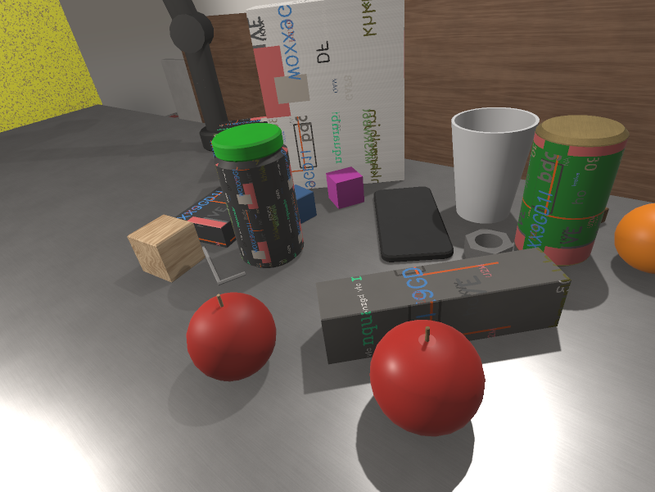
Query: Let me know the depth of the can at [569, 185]. [centimeters]
Result: About 31.8 cm
Query: Can you see whether the cup at [490, 160] or pixel [426, 289] is farther from the camera?
Result: The cup at [490, 160]
Query: how far away is the cube at [167, 247] from the camera in this shot
[centimeters]
Result: About 39.5 cm
Query: is pixel [401, 93] further away than 100 cm from cam
Reply YES or NO.
Result: NO
Query: Which is the more distant of pixel [304, 169] and the jar at [259, 193]?
Result: Pixel [304, 169]
